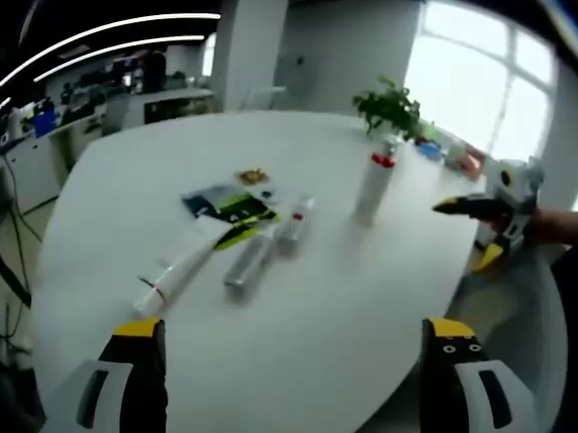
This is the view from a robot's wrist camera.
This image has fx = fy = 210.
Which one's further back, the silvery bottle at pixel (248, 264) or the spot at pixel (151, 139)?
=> The spot at pixel (151, 139)
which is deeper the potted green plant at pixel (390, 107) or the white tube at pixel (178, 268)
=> The potted green plant
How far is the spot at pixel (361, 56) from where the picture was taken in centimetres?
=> Approximately 213 centimetres
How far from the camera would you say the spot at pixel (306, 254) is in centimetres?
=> Approximately 31 centimetres
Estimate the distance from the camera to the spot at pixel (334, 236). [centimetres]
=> Approximately 35 centimetres
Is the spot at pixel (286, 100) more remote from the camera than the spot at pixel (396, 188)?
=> Yes
